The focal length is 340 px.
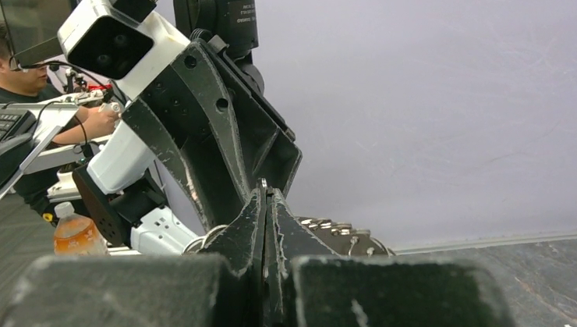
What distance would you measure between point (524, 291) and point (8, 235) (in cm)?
340.4

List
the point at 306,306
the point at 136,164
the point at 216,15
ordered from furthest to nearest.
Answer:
1. the point at 136,164
2. the point at 216,15
3. the point at 306,306

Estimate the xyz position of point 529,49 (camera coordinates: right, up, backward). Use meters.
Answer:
(0.420, 0.199, -0.603)

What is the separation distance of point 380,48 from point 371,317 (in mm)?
638

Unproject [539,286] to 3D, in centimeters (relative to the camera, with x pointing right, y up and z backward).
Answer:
(41.2, -20.2, -57.6)

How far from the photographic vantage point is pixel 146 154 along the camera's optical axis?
1.336 feet

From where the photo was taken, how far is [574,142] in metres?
0.670

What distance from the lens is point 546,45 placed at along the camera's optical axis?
59.9 cm

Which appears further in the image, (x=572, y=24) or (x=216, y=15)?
(x=572, y=24)

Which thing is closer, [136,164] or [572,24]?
[136,164]

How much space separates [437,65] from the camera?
61.8 centimetres

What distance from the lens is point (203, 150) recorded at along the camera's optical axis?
0.711 feet

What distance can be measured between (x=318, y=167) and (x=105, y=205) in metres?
0.408

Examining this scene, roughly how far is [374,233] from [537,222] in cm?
34.0

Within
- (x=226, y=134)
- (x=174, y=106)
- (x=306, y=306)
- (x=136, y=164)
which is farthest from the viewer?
(x=136, y=164)

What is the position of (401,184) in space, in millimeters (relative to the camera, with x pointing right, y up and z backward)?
(236, -44, -719)

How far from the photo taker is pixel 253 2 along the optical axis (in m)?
0.277

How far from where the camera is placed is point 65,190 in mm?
1132

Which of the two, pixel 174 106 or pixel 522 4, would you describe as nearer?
pixel 174 106

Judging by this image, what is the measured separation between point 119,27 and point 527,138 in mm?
738

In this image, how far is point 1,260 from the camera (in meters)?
2.300

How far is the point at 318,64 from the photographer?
62.4cm

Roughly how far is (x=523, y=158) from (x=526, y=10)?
27.8cm
